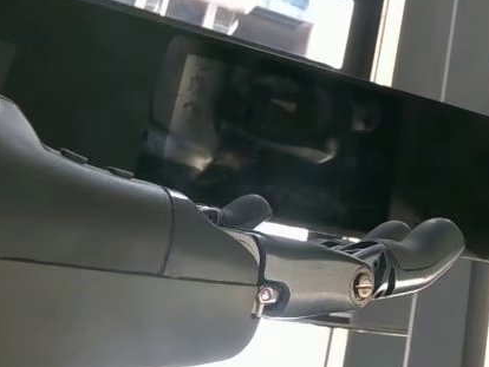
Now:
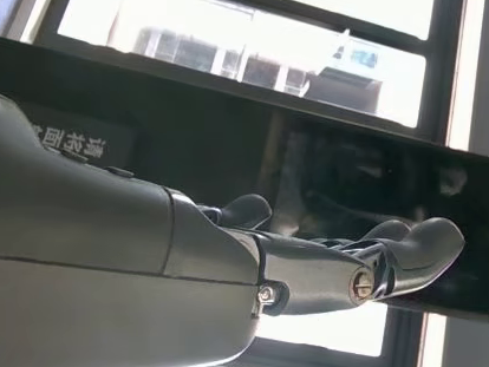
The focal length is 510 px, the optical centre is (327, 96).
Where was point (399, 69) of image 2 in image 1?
[330, 11]
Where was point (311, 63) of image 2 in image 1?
[240, 1]
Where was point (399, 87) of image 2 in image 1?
[329, 31]
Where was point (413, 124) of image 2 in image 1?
[339, 65]
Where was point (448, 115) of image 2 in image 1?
[373, 56]
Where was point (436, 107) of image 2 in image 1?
[361, 49]
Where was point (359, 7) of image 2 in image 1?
out of view
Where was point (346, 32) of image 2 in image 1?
out of view
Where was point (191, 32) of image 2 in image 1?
out of view
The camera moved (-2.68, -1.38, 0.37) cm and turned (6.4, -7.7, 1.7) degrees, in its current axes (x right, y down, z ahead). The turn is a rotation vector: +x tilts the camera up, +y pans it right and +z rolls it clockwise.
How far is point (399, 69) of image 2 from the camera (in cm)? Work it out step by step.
Same point in image 1: (330, 11)
Lens distortion: small
Corrected for the turn = (330, 11) rotated by (-6.4, 7.7, -1.7) degrees = (397, 67)
Parallax in x = 397 - 399 = -2 px, too small to triangulate
Depth ≈ 317.0 cm
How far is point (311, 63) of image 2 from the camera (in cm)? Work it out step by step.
Same point in image 1: (240, 1)
Lens distortion: small
Corrected for the turn = (240, 1) rotated by (-6.4, 7.7, -1.7) degrees = (308, 61)
Parallax in x = 308 - 311 = -3 px, too small to triangulate
Depth ≈ 304.1 cm
